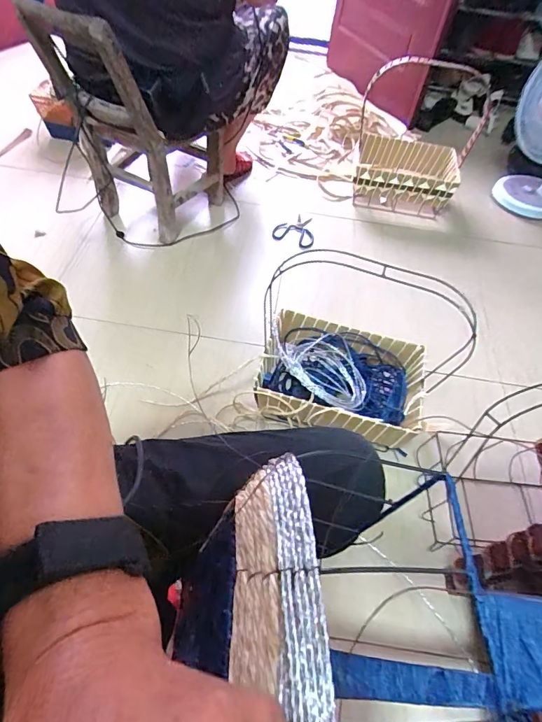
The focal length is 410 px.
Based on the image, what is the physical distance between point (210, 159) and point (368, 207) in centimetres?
58.0

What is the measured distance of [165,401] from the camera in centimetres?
93.6

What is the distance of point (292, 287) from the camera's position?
90.9 cm

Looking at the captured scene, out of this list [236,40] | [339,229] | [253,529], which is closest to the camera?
[253,529]

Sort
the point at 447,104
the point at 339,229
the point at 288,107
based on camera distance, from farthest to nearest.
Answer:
the point at 447,104 → the point at 288,107 → the point at 339,229

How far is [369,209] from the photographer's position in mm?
1474

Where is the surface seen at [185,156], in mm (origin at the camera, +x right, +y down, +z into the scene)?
(-298, -719, 1449)

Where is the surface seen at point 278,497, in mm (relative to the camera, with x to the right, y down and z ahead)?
(4, 80, 242)

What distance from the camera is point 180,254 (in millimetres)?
1265

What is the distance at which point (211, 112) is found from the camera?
1.017 metres

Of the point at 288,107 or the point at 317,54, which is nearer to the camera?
the point at 288,107

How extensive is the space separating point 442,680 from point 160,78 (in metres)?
1.208

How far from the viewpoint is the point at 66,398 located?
22.5cm

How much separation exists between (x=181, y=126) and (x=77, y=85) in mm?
245

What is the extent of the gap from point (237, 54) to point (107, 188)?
0.528 meters

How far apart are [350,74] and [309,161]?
74.0 centimetres

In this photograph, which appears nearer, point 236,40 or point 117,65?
point 117,65

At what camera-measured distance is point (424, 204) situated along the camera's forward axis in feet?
4.652

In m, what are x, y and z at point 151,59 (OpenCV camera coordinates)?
(-0.257, -0.649, 0.889)

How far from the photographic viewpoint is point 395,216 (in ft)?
4.848

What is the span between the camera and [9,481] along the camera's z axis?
0.184 meters

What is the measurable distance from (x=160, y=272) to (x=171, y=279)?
0.044 metres

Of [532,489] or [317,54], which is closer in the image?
[532,489]
